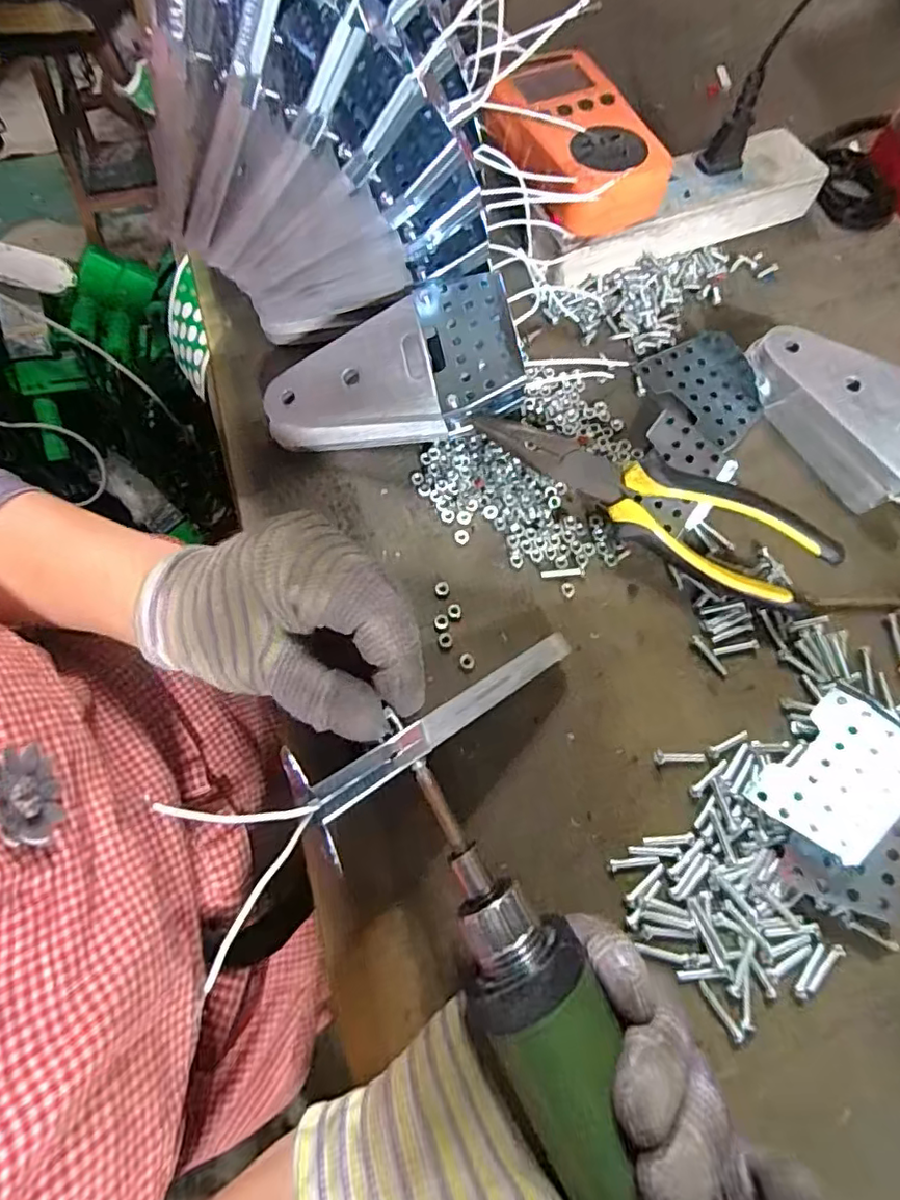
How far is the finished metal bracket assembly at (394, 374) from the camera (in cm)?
32.6
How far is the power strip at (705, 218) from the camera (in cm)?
38.5
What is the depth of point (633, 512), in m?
0.29
